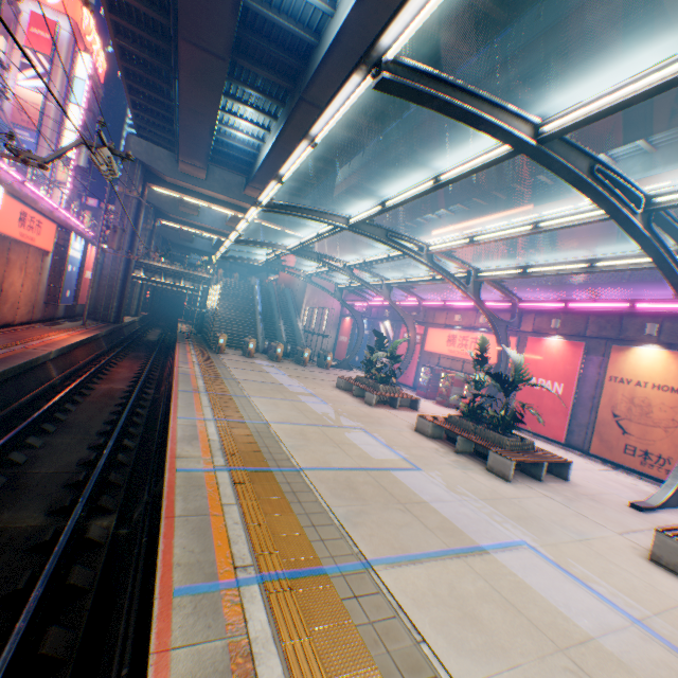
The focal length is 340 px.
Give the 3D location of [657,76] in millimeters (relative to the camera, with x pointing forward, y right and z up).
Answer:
(4250, 3991, 3287)

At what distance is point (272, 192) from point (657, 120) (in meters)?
16.0

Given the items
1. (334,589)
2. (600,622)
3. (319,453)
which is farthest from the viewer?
(319,453)

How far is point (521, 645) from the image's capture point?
3668mm

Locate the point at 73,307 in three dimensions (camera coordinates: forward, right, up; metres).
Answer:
(25.14, -19.68, 2.32)

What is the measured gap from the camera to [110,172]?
26.4ft

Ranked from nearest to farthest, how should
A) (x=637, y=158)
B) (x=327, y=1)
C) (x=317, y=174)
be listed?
(x=327, y=1), (x=637, y=158), (x=317, y=174)

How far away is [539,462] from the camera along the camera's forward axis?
31.0 feet

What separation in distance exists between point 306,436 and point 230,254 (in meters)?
62.6

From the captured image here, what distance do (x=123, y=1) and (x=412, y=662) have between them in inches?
959

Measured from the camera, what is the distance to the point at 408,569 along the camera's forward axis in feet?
14.9

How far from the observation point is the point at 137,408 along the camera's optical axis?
12516 mm

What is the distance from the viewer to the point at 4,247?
14320 mm

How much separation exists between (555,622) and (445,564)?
1.34 meters

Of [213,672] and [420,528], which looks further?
[420,528]

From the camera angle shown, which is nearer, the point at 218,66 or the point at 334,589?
the point at 334,589

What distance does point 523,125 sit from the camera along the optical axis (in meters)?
5.65

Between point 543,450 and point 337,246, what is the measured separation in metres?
29.0

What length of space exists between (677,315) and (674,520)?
23.5 feet

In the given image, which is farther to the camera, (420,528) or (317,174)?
(317,174)

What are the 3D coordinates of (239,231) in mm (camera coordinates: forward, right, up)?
(14773, -4317, 4686)

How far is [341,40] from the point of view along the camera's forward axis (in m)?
12.9

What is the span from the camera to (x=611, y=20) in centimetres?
1193
